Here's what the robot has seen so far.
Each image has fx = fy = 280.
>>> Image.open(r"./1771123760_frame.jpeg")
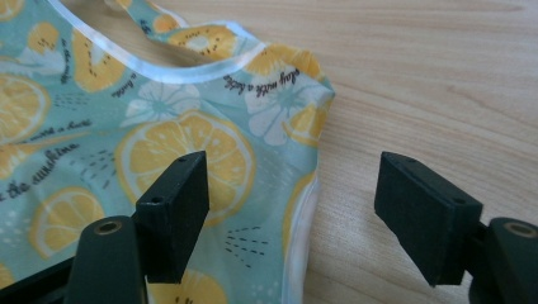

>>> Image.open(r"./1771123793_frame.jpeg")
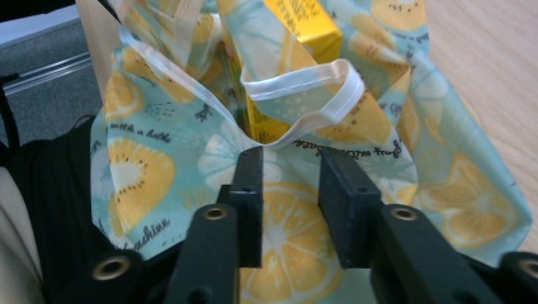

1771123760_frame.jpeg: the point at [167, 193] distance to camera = 7 centimetres
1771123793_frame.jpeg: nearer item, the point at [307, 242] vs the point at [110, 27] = the point at [307, 242]
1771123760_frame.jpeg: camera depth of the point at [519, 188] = 11 centimetres
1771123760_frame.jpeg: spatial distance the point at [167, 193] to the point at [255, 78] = 9 centimetres
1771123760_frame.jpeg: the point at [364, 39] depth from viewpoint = 16 centimetres
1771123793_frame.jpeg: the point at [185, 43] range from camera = 15 centimetres
